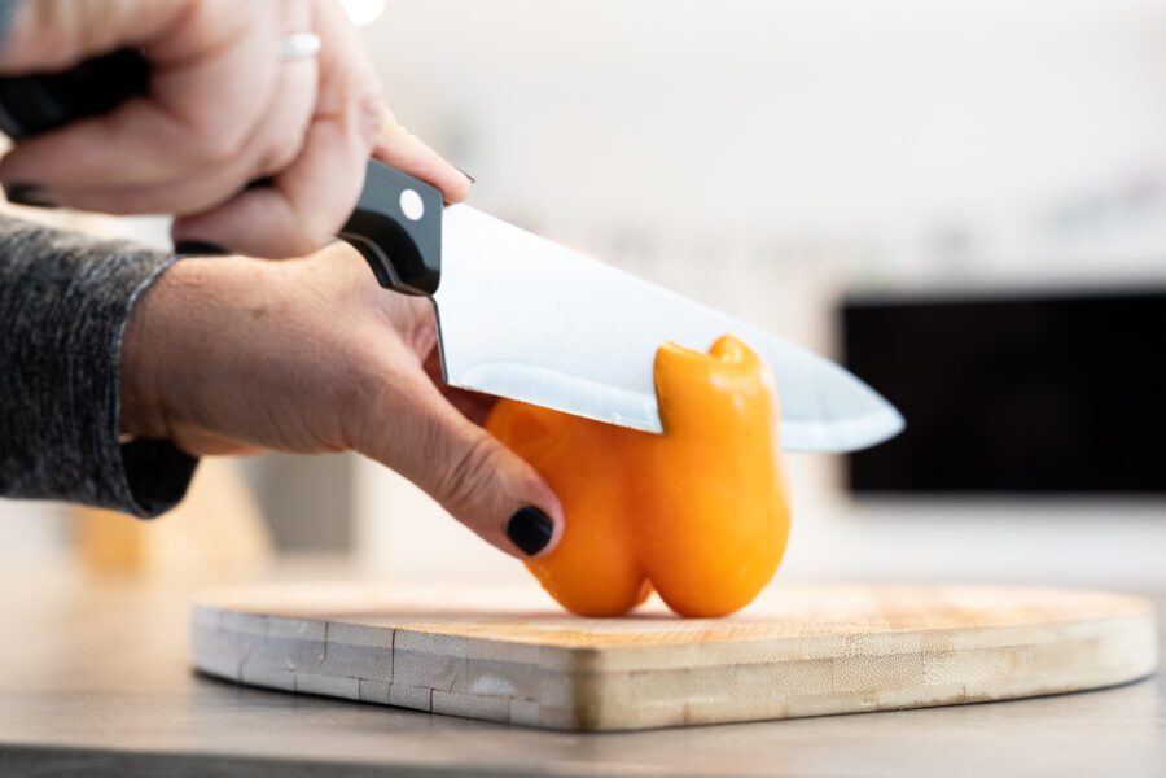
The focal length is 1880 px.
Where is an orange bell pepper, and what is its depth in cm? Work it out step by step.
Location: (665, 489)
Endpoints: (535, 575), (776, 416)
Size in the image = √((776 - 535)² + (575 - 416)²) = 289 px
Actual size ≈ 8.2 cm
Distance from the camera = focal length · actual size / size in the image = 1880 · 8.2 / 289 = 53.3 cm
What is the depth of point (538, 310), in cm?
52.1
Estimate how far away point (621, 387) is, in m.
0.531
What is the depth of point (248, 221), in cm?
41.0
